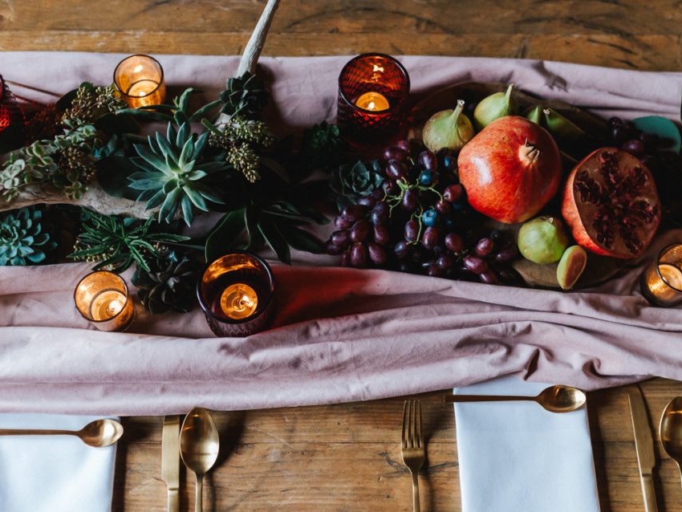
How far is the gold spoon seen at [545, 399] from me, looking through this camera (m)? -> 0.745 m
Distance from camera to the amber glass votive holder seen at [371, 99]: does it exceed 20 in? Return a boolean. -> true
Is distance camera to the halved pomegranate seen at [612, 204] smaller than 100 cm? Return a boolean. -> true
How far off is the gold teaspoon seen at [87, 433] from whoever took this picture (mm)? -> 728 mm
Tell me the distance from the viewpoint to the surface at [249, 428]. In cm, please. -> 74.9 cm
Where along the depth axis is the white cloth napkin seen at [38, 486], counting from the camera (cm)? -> 71.5 cm
